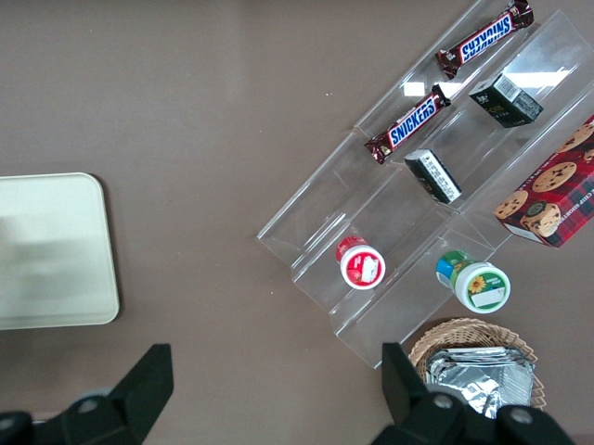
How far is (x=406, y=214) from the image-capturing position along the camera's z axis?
1.963 ft

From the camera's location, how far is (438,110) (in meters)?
0.488

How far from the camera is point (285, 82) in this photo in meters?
0.571

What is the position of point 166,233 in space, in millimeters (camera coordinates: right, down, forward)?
(-227, 22, 614)

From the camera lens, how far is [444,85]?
562 mm

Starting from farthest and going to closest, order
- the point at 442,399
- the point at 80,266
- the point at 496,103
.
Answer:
1. the point at 80,266
2. the point at 496,103
3. the point at 442,399

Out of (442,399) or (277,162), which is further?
(277,162)

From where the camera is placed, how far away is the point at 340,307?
0.552 metres

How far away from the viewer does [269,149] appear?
23.17 inches

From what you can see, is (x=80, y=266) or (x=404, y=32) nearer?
(x=404, y=32)

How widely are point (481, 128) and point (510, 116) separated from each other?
0.349ft

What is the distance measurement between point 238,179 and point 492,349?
48.3 centimetres

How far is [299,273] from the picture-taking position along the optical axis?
573mm

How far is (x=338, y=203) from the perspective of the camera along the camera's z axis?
596 mm

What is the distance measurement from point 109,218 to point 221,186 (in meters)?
0.195

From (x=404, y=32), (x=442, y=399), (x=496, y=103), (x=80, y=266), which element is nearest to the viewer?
(x=442, y=399)

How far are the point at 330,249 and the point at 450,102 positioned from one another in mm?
266

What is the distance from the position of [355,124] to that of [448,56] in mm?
157

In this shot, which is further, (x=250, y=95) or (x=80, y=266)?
(x=80, y=266)

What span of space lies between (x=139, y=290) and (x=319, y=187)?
1.157 ft

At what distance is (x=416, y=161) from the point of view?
0.448 m

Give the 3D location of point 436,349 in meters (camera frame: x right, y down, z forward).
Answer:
(0.221, 0.214, 0.611)

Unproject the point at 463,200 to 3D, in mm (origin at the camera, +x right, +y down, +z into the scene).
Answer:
(217, -26, 499)
